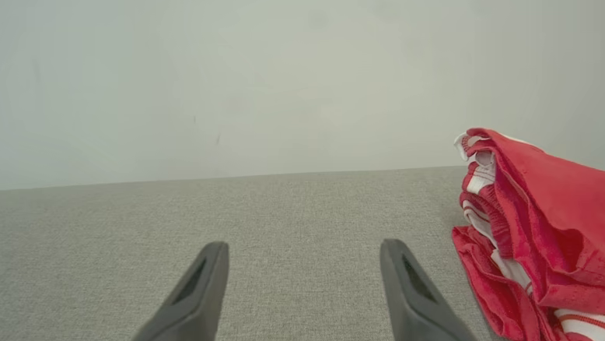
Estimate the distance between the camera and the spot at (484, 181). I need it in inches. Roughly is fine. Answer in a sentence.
The camera sees the spot at (484, 181) at a depth of 11 in.
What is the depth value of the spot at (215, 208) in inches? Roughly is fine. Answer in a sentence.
The camera is separated from the spot at (215, 208) by 16 in.
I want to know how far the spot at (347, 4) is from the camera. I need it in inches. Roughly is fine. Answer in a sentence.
The photo places the spot at (347, 4) at a depth of 24 in.
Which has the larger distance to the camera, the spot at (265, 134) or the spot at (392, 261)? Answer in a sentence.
For the spot at (265, 134) versus the spot at (392, 261), the deeper object is the spot at (265, 134).
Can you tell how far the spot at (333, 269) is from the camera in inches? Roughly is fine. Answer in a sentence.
From where the picture was taken, the spot at (333, 269) is about 11 in away.
